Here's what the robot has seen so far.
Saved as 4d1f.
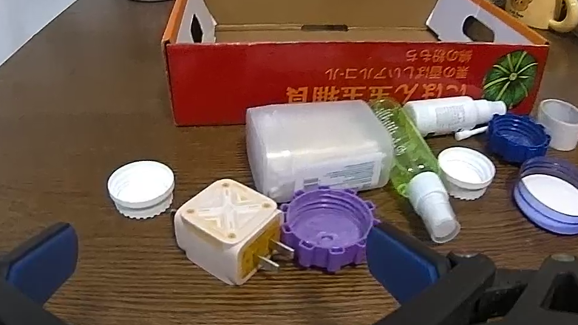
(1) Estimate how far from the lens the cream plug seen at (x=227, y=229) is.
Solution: 216 mm.
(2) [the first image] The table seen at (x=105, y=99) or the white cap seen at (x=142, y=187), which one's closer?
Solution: The white cap.
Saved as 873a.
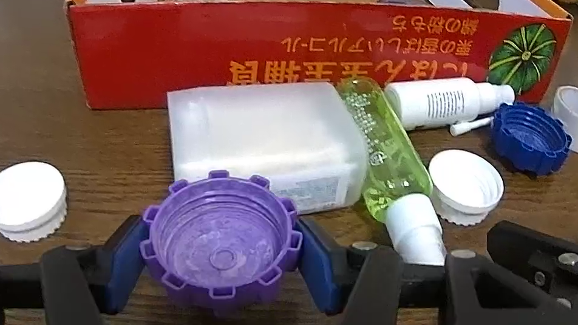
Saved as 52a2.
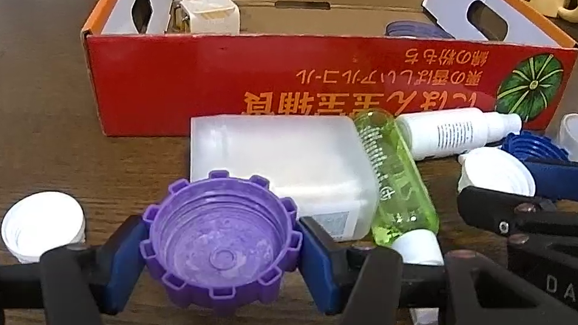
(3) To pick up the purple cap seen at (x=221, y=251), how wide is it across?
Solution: 49 mm.
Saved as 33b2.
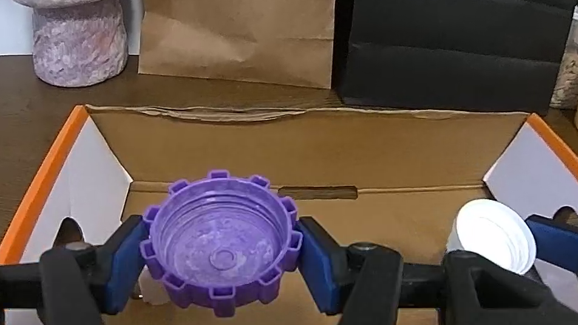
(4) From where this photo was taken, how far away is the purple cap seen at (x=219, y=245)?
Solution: 147 mm.
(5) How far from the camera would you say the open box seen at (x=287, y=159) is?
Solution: 312 mm.
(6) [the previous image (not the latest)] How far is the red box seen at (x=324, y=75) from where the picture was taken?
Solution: 253 mm.
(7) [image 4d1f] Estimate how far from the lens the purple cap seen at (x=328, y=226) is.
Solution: 237 mm.
